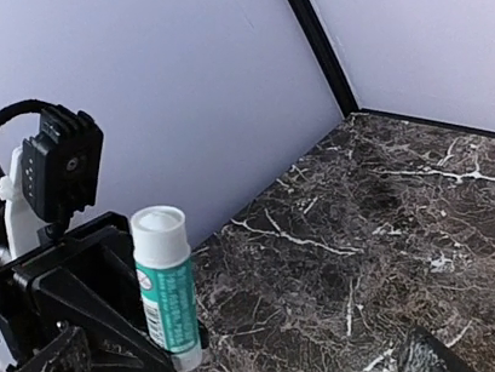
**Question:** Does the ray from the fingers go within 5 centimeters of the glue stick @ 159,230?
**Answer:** Yep

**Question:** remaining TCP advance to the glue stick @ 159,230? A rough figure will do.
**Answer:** ~6 centimeters

